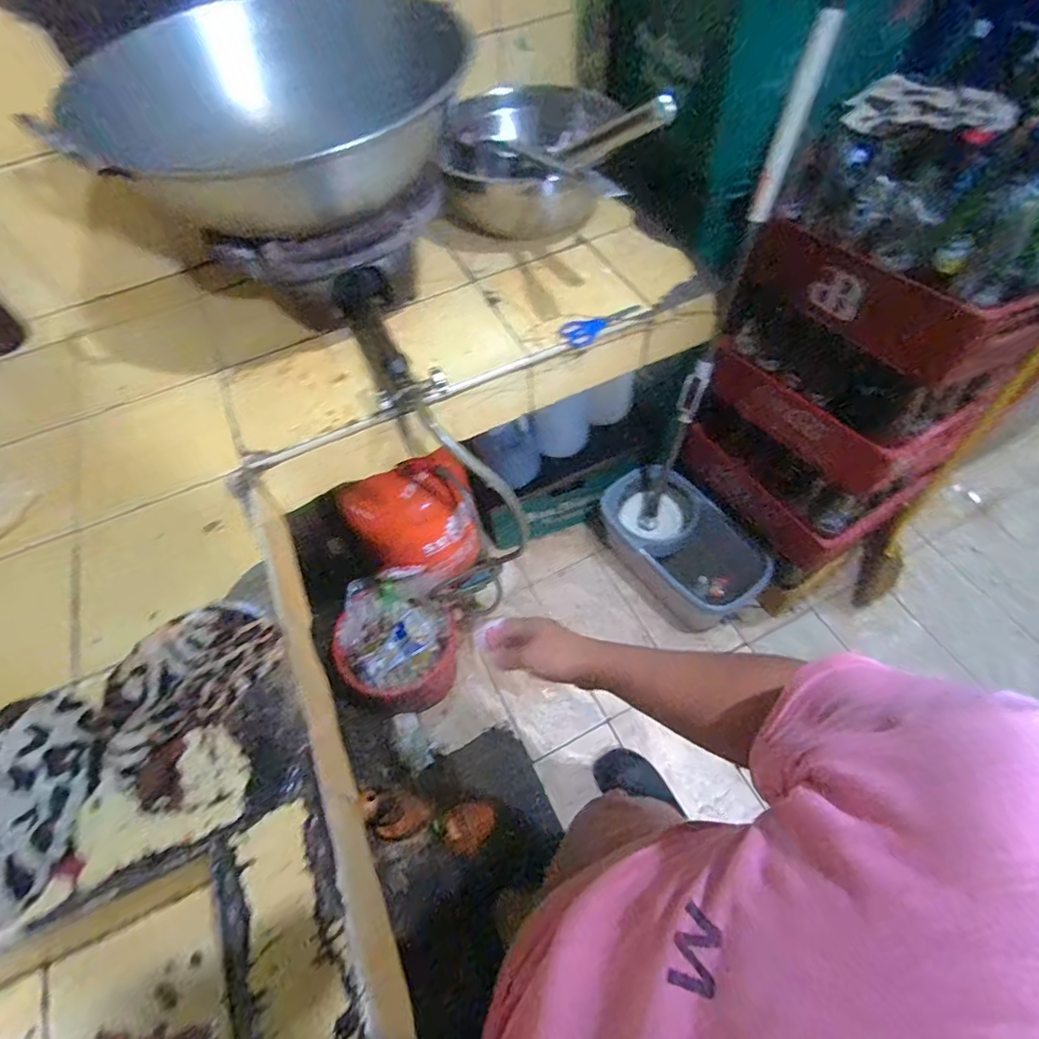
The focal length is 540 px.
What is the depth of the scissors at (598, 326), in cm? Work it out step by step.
Edge pixels: (558, 334), (650, 310)
Real size across the line of sight ≈ 13.3 cm
Apparent size = √((650 - 558)² + (334 - 310)²) = 95 px
Distance = focal length × real size / apparent size = 540 × 13.3 / 95 = 75.6 cm
